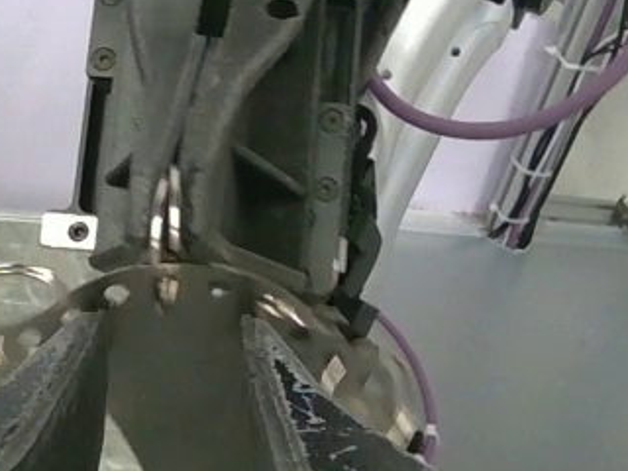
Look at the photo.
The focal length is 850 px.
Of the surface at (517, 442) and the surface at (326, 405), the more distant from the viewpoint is the surface at (517, 442).
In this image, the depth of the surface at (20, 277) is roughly 66.0 cm.
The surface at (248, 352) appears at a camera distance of 12.2 cm.
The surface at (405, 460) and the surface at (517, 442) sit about 57.9 cm from each other.
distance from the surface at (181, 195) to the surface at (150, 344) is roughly 2.6 cm
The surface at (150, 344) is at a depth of 14.2 cm.
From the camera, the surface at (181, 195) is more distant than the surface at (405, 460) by 5.4 cm.
